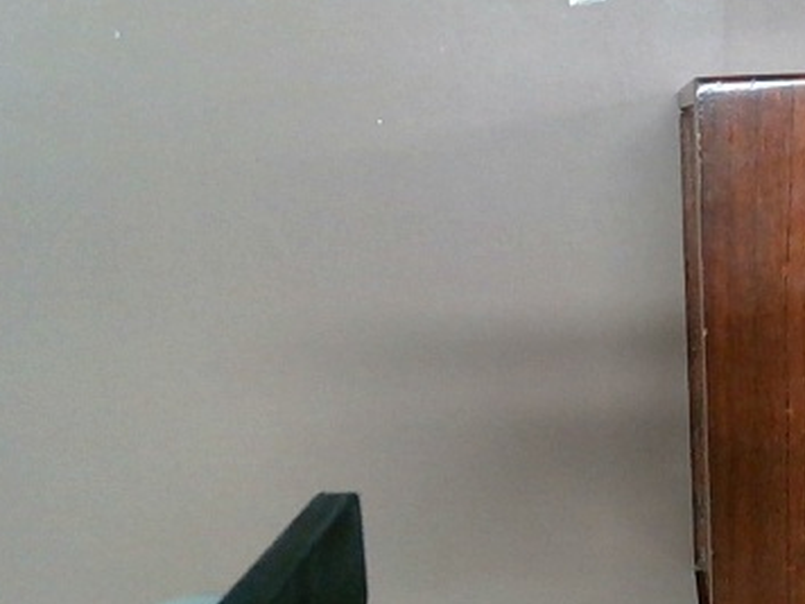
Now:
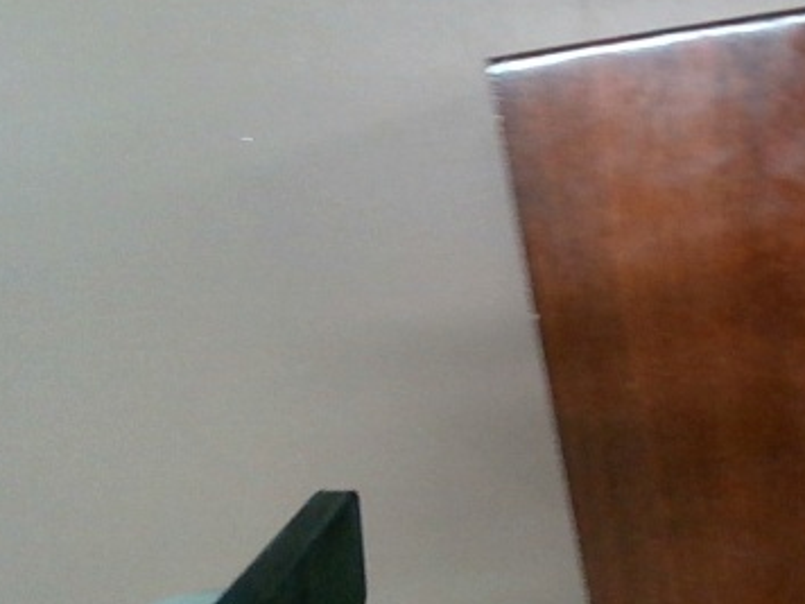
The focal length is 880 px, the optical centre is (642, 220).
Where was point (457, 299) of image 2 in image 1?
[563, 304]
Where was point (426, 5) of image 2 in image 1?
[574, 14]
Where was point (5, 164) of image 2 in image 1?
[136, 116]
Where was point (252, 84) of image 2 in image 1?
[391, 69]
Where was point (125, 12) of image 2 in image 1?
out of view
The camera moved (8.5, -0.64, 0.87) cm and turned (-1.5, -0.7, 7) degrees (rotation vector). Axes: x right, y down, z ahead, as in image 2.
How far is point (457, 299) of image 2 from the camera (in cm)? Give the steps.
Same point in image 1: (563, 304)
Lens distortion: small
Without the rotation = (563, 304) rotated by (1.5, 0.7, -7) degrees = (583, 289)
Parallax in x = 583 - 457 = 126 px
Pixels from centre = 583 - 642 = -59 px
Depth = (focal length · move right - pixels from centre · move ahead) / parallax = (880 · 8.5 - (-59) · 0.87) / 126 = (7480 - (-51.33)) / 126 = 7531.33 / 126 = 59.8 cm
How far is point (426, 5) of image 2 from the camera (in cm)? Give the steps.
Same point in image 1: (574, 14)
Lens distortion: small
Without the rotation = (574, 14) rotated by (1.5, 0.7, -7) degrees = (558, -1)
Parallax in x = 558 - 426 = 132 px
Pixels from centre = 558 - 642 = -84 px
Depth = (focal length · move right - pixels from centre · move ahead) / parallax = (880 · 8.5 - (-84) · 0.87) / 132 = (7480 - (-73.08)) / 132 = 7553.08 / 132 = 57.2 cm
